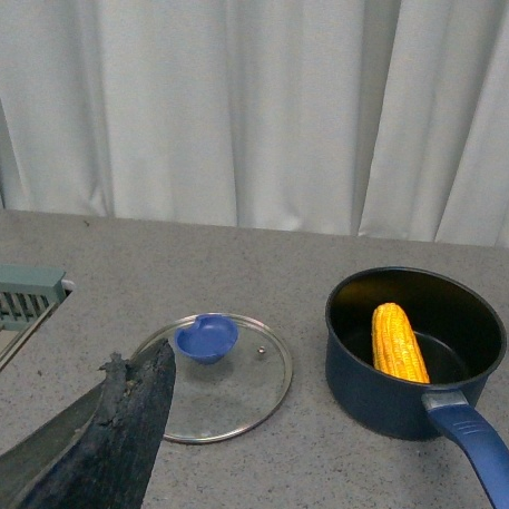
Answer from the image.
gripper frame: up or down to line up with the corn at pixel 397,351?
down
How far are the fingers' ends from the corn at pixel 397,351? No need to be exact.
0.32 m
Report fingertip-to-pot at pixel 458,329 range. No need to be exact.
0.41 m
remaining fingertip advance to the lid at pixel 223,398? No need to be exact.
0.24 m
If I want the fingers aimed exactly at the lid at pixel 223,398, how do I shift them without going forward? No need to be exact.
0.10 m left and 0.25 m down
